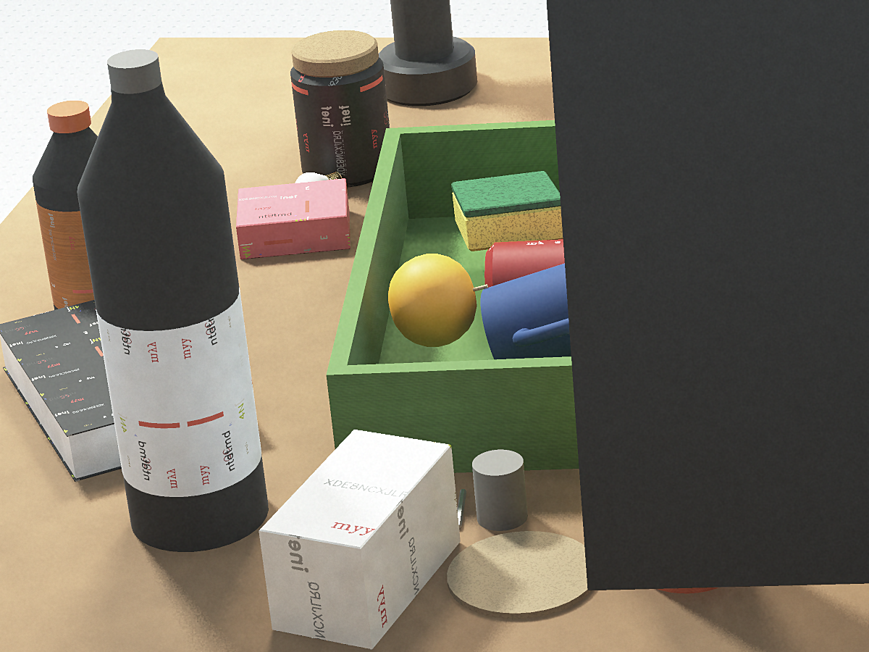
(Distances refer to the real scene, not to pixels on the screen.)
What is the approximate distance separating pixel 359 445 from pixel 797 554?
12.63 inches

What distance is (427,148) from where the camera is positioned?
2.000 meters

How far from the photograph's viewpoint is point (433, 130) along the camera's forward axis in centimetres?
199.7

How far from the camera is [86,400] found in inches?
68.36

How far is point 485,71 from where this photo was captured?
2.300 m

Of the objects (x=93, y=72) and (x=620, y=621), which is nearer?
(x=620, y=621)

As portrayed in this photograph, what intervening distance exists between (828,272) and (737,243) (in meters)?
0.047

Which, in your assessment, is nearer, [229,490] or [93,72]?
[229,490]

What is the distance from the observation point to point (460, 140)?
78.52 inches

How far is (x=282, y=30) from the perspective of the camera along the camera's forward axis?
429.6 cm

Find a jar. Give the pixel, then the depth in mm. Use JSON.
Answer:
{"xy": [339, 104], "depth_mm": 2061}

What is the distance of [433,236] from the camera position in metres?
1.996

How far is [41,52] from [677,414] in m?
3.103

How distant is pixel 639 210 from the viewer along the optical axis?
4.215 ft

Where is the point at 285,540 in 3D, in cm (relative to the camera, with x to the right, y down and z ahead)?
(-8.5, 12.3, 149.7)

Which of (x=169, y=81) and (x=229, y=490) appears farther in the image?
(x=169, y=81)

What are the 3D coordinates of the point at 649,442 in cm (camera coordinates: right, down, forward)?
(11.1, 6.0, 134.5)

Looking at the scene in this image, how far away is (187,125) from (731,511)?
0.412 metres
